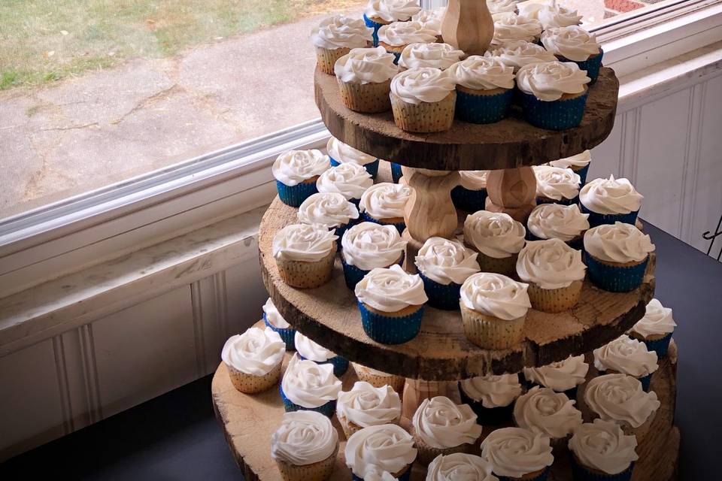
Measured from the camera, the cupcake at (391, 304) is 1.32 m away.
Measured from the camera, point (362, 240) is 1.43 m away.
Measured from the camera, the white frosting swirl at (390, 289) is 1.35 m away.
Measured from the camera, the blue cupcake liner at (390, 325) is 1.33 m away.
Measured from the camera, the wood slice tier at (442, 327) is 1.39 m away.
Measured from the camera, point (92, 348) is 1.71 m away.
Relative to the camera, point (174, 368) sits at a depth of 1.81 m.
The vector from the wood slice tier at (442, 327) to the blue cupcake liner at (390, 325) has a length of 0.08 m.
